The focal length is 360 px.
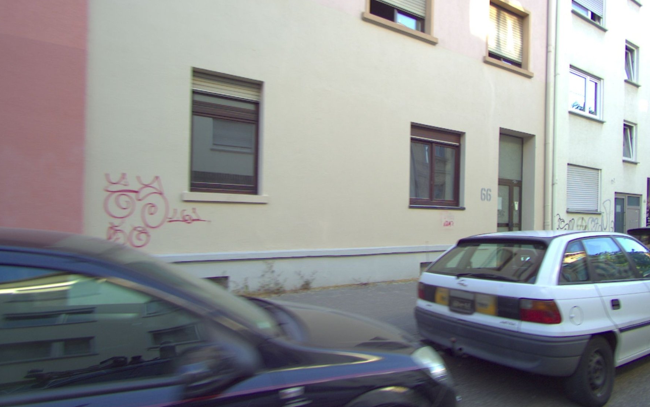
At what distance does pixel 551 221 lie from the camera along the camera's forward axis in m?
9.88

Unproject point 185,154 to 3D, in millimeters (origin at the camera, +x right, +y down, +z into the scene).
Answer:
(-2035, -683, 5322)

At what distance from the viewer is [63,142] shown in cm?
456

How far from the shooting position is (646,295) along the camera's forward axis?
11.3ft

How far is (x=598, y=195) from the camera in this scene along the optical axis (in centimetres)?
1145

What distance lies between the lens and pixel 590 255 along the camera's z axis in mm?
3611

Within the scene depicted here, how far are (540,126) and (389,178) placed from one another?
17.7 feet

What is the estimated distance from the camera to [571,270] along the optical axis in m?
3.25

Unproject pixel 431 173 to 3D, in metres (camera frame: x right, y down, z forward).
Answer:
(2.37, -0.64, 8.07)

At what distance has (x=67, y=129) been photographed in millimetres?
4560

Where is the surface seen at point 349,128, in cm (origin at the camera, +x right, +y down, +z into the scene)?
(45, -133, 672)

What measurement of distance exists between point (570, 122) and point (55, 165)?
40.2 feet

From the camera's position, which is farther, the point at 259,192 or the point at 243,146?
the point at 243,146

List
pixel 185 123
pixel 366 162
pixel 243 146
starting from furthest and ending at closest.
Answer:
1. pixel 243 146
2. pixel 366 162
3. pixel 185 123

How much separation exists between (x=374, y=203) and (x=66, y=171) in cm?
485

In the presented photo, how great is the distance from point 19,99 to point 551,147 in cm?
1131

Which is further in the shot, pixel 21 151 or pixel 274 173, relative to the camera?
pixel 274 173

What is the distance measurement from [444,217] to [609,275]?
4.62 metres

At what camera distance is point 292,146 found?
614 cm

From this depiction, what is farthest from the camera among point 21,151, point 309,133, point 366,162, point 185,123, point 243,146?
point 243,146

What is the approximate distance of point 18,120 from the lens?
4.36 m

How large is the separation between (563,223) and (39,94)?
12.0m

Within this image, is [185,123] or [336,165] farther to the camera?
[336,165]
